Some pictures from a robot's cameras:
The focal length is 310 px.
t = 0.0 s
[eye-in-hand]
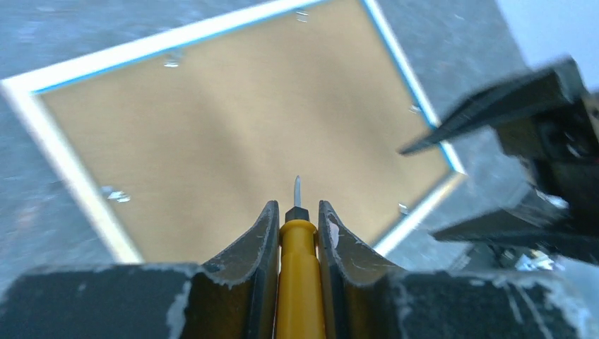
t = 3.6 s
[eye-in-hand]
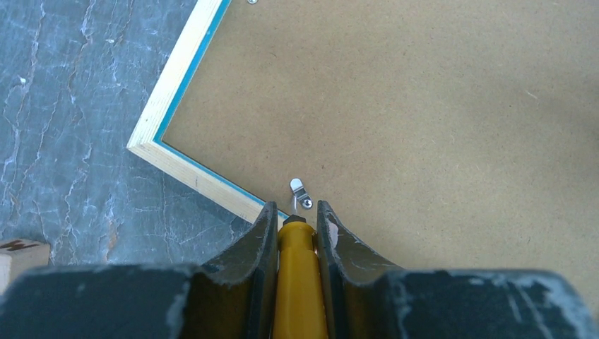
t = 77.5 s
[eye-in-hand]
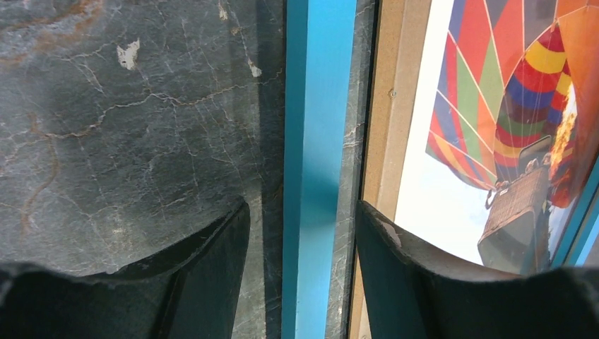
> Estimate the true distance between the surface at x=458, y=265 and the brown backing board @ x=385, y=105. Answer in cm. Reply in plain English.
Straight line: 10.9 centimeters.
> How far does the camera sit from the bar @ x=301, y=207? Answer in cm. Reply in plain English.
The depth is 14.0 centimeters.
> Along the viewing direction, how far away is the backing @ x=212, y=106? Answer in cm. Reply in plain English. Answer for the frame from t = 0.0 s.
The depth is 32.3 centimeters.
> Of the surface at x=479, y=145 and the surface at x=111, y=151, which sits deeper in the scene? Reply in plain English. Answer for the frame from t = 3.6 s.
It's the surface at x=111, y=151.
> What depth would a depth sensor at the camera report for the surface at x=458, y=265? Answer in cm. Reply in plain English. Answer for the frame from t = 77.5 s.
Maybe 7.3 centimeters.
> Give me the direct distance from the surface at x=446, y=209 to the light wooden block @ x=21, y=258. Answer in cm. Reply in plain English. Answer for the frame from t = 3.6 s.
roughly 29.5 centimeters
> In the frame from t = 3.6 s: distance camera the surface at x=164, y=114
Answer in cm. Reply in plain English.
The surface at x=164, y=114 sits about 20.4 centimeters away.
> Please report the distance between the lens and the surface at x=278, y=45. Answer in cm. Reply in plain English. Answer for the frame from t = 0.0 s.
Around 37.1 centimeters.
